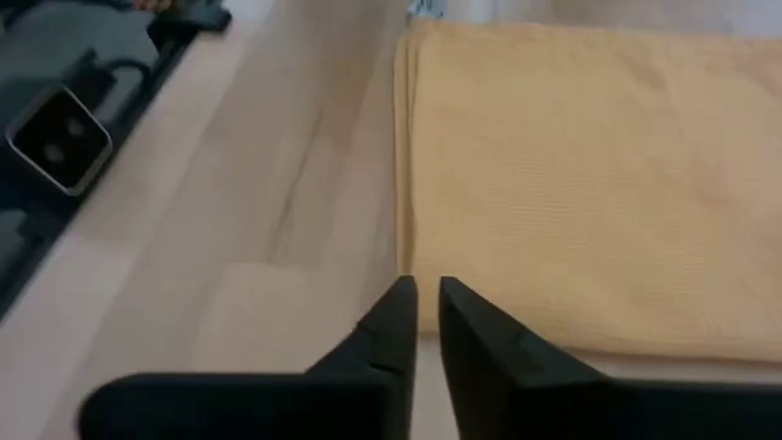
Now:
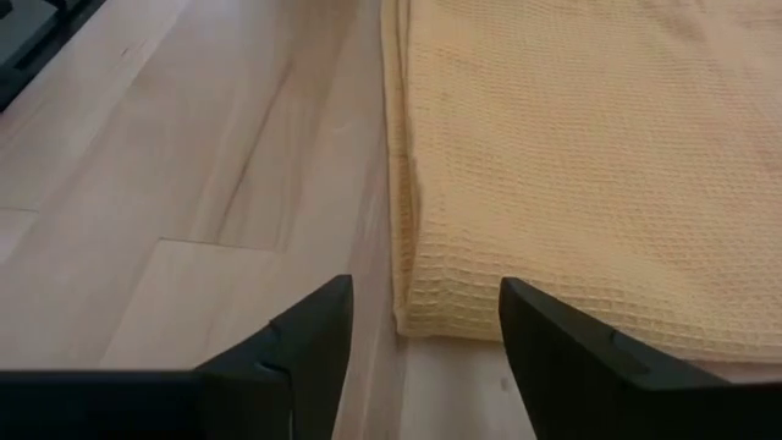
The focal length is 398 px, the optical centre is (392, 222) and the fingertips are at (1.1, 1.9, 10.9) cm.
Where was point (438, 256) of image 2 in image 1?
[427, 278]
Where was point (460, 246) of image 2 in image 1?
[443, 270]
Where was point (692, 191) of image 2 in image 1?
[633, 220]
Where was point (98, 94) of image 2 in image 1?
[178, 143]
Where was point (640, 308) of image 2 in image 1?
[573, 312]
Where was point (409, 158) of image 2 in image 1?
[411, 197]
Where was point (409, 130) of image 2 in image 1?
[412, 173]
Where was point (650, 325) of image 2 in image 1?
[579, 325]
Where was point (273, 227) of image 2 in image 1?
[310, 252]
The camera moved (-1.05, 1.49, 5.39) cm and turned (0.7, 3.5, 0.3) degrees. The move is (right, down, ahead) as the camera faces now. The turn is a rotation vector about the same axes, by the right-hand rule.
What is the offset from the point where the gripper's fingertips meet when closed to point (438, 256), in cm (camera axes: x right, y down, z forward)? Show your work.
Same point in image 1: (427, 278)
Lens distortion: small
Corrected for the turn = (427, 278) rotated by (-0.7, -3.5, -0.3) degrees = (403, 283)
Parallax in x = 403 - 438 = -35 px
Pixels from centre = 403 - 392 = 11 px
Depth = (focal length * move right - pixels from centre * move ahead) / parallax = (398 * (-1.05) - 11 * 5.39) / (-35) = (-417.9 - 59.29) / (-35) = -477.19 / (-35) = 13.6 cm
Right of the camera = (x - centre x) * depth / focal length = (438 - 392) * 13.6 / 398 = 1.6 cm
Down from the camera = (y - centre y) * depth / focal length = (256 - 222) * 13.6 / 398 = 1.2 cm
From the fingertips = (right, down, depth) - fingertips = (1.6, 1.2, 13.6) - (1.1, 1.9, 10.9) = (0.5, -0.7, 2.7) cm
Is that point where the fingertips would close? no
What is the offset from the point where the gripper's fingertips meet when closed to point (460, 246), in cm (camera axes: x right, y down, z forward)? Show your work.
Same point in image 1: (443, 270)
Lens distortion: small
Corrected for the turn = (443, 270) rotated by (-0.7, -3.5, -0.3) degrees = (419, 274)
Parallax in x = 419 - 460 = -41 px
Pixels from centre = 419 - 392 = 27 px
Depth = (focal length * move right - pixels from centre * move ahead) / parallax = (398 * (-1.05) - 27 * 5.39) / (-41) = (-417.9 - 145.53) / (-41) = -563.43 / (-41) = 13.7 cm
Right of the camera = (x - centre x) * depth / focal length = (460 - 392) * 13.7 / 398 = 2.3 cm
Down from the camera = (y - centre y) * depth / focal length = (246 - 222) * 13.7 / 398 = 0.8 cm
From the fingertips = (right, down, depth) - fingertips = (2.3, 0.8, 13.7) - (1.1, 1.9, 10.9) = (1.2, -1.1, 2.8) cm
Is that point where the fingertips would close? no
